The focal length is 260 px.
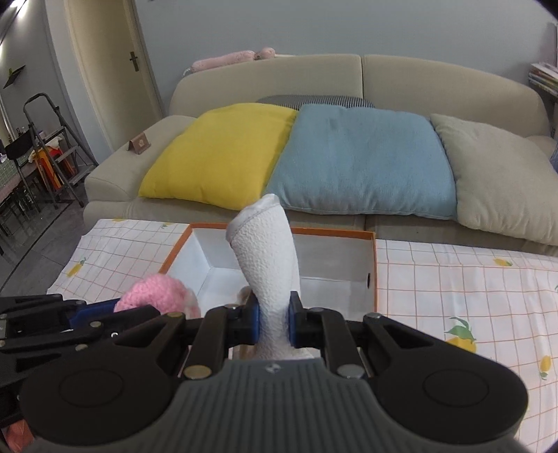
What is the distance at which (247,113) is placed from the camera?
2.458ft

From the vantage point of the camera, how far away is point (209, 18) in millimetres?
1011

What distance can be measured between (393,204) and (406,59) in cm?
83.9

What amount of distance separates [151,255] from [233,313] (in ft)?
1.737

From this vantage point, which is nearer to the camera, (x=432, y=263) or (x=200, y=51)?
(x=432, y=263)

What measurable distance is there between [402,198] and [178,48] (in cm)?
148.6

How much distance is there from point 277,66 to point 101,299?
3.693ft

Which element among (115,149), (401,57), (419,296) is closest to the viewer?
(419,296)

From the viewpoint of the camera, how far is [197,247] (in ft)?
1.482

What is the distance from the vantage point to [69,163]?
6.533ft

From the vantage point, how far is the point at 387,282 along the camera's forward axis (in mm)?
418

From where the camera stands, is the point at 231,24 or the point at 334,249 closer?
the point at 334,249

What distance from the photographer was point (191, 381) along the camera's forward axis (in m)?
0.051

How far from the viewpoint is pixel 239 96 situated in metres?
1.101

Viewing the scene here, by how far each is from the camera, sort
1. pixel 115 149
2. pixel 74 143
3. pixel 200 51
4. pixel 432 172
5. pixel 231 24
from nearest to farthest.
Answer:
pixel 432 172 < pixel 231 24 < pixel 200 51 < pixel 74 143 < pixel 115 149

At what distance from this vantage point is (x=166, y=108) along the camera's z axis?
1.491m

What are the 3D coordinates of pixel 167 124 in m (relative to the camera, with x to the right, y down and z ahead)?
(-0.509, -0.527, 1.094)

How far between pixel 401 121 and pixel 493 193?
313 millimetres

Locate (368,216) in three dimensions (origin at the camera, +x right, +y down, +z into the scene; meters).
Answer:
(0.207, -0.041, 0.557)

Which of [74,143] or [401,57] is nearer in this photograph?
[401,57]

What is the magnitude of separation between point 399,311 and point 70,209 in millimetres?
2503

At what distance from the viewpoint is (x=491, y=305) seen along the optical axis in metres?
0.330

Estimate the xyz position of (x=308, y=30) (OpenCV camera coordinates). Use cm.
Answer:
(15.8, -98.2, 96.2)
